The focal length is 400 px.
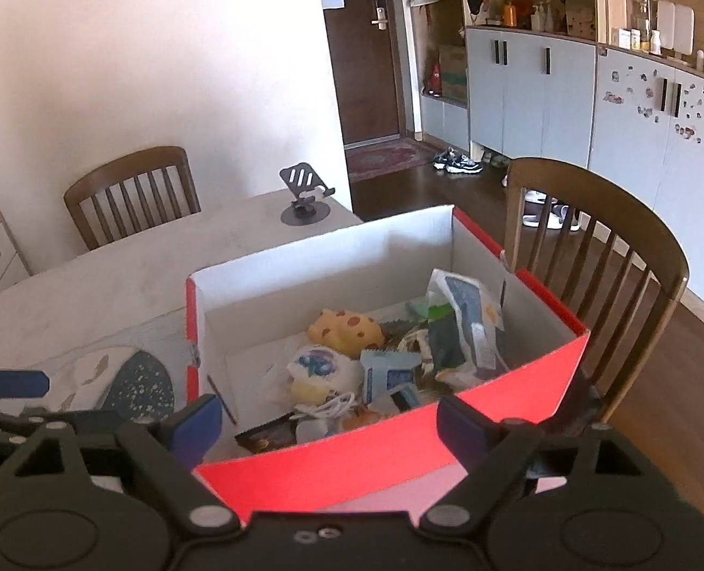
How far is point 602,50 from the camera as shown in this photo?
4.370 ft

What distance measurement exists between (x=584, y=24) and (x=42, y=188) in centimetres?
249.3

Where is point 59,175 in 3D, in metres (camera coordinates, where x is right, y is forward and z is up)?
(-0.982, 1.070, 0.393)

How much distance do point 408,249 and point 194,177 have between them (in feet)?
3.68

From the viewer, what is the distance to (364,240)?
404 millimetres

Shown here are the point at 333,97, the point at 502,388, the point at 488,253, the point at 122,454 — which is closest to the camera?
the point at 122,454

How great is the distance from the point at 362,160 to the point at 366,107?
0.53m

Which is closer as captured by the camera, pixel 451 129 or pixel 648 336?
pixel 648 336

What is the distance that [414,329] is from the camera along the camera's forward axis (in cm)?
37.5

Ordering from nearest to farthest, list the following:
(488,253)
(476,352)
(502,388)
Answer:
(502,388) < (476,352) < (488,253)

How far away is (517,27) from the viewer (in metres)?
1.92

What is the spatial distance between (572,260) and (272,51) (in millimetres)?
1469

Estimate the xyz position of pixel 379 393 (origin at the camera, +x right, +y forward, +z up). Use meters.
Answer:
(0.023, 0.316, -0.086)

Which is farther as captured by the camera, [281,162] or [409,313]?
[281,162]

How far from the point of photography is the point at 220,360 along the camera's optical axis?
38.1cm

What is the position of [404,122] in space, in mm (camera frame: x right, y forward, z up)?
(447, 3138, 1349)

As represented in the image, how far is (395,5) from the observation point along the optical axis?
251.3 centimetres

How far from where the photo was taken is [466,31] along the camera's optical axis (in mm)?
2112

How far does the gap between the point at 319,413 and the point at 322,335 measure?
0.297 ft

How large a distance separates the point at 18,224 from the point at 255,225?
1.11 meters

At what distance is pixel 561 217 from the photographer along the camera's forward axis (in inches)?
76.10

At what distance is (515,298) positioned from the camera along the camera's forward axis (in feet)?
1.10

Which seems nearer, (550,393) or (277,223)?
(550,393)
